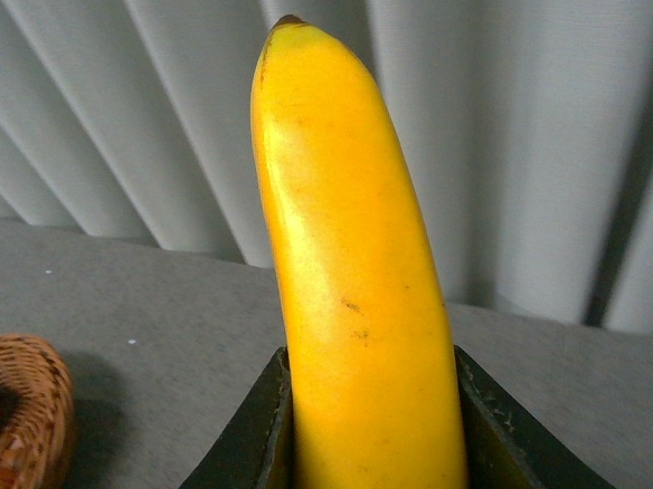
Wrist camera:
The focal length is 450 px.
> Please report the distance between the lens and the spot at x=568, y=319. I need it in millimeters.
382
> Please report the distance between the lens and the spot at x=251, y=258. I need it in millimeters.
511
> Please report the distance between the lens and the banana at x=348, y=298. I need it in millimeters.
77
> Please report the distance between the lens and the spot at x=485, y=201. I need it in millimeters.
371
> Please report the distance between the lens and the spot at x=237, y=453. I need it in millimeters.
63
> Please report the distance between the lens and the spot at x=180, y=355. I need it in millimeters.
436
